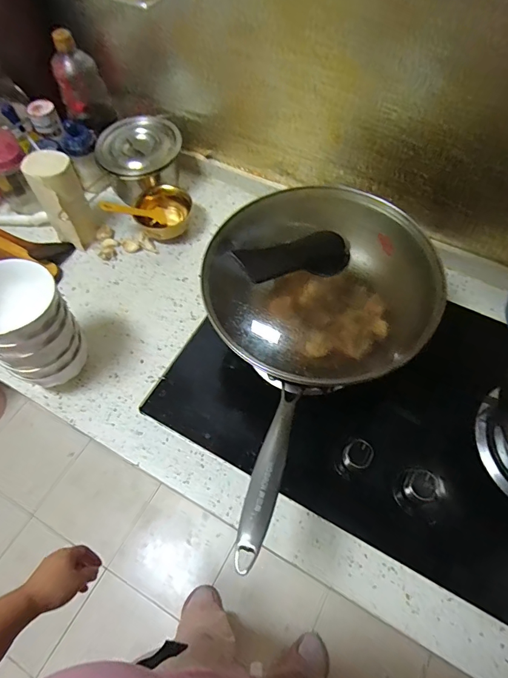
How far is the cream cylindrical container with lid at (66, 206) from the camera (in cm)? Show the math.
Edge pixels: (38, 150), (90, 246)
True size ≈ 20.2 cm
Apparent size = √((90 - 38)² + (246 - 150)²) = 109 px
Focal length ≈ 410 px
Distance = focal length × true size / apparent size = 410 × 20.2 / 109 = 76.0 cm
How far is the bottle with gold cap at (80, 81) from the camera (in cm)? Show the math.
Edge pixels: (58, 28), (98, 134)
True size ≈ 22.7 cm
Apparent size = √((98 - 58)² + (134 - 28)²) = 113 px
Distance = focal length × true size / apparent size = 410 × 22.7 / 113 = 82.4 cm
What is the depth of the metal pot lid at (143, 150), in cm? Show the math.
Edge pixels: (94, 147), (181, 147)
True size ≈ 17.7 cm
Apparent size = 181 - 94 = 87 px
Distance = focal length × true size / apparent size = 410 × 17.7 / 87 = 83.4 cm
